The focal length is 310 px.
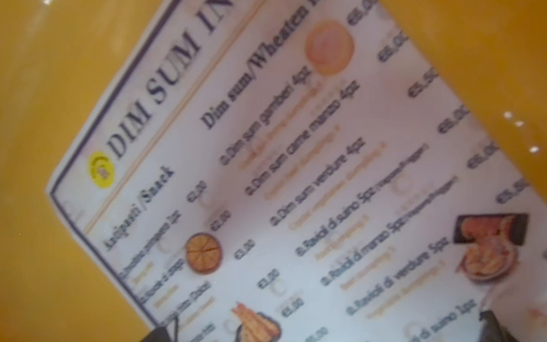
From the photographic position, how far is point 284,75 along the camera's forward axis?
9.1 centimetres

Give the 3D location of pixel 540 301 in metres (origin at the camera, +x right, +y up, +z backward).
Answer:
(0.076, -0.035, -0.077)

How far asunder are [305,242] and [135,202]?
0.217 ft

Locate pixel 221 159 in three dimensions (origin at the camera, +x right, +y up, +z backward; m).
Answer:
(-0.016, 0.004, -0.107)

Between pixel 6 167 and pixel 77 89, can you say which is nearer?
pixel 77 89

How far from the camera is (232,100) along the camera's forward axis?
0.100m

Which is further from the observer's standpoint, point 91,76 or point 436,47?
point 91,76

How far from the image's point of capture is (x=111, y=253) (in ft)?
0.453

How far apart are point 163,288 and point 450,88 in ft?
0.406

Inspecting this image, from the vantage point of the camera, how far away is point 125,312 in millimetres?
145

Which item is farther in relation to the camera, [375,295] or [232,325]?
[232,325]

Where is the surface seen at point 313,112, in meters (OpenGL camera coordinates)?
(0.012, 0.016, -0.091)

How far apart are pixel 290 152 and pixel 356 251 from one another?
0.119ft

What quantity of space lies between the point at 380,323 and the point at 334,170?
5.1 centimetres

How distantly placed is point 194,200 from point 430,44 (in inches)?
3.49

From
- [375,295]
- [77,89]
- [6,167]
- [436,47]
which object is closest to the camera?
[436,47]

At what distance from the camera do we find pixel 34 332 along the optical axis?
15.9cm

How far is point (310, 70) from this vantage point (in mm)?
88

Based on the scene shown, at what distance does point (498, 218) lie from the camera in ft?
0.254

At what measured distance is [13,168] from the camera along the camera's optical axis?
14.3cm

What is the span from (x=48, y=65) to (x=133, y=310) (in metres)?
0.094

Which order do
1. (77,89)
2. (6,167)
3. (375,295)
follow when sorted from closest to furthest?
(375,295) → (77,89) → (6,167)

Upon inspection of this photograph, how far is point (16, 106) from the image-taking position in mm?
131
